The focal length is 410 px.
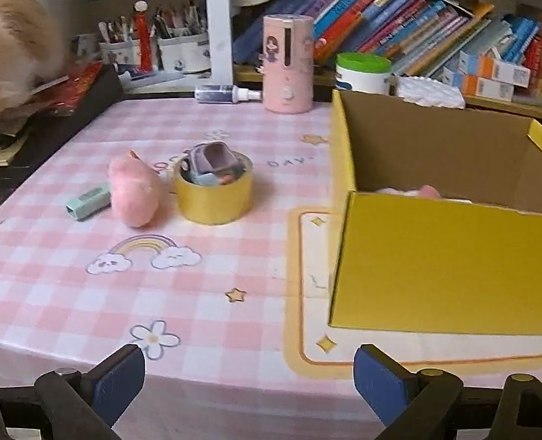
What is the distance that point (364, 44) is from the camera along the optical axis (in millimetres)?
765

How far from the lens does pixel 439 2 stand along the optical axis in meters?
0.698

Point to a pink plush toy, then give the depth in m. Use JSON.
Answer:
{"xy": [135, 191], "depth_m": 0.391}

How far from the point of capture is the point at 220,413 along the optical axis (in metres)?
0.272

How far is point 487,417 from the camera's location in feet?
0.252

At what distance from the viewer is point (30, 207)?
44.7 cm

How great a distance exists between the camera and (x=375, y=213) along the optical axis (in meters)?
0.246

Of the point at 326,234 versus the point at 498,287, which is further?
the point at 326,234

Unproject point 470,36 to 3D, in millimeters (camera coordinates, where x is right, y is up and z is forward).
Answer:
(414, 383, 725)

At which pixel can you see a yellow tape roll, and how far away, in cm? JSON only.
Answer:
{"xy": [213, 202], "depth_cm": 40.6}

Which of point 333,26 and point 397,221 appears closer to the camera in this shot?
point 397,221

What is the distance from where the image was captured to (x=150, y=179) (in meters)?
0.405

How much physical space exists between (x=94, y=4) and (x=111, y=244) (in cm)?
86.8

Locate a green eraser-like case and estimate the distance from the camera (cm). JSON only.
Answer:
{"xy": [87, 202], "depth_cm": 42.0}

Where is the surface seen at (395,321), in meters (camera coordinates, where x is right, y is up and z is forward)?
(0.095, -0.075, 0.297)

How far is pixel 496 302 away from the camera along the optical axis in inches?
10.90

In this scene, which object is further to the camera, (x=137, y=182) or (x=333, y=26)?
(x=333, y=26)

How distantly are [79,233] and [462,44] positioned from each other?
781 mm

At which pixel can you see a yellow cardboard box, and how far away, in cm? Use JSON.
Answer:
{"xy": [470, 272], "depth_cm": 26.3}

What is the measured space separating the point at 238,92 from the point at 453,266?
0.558m

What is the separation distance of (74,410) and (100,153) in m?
0.554
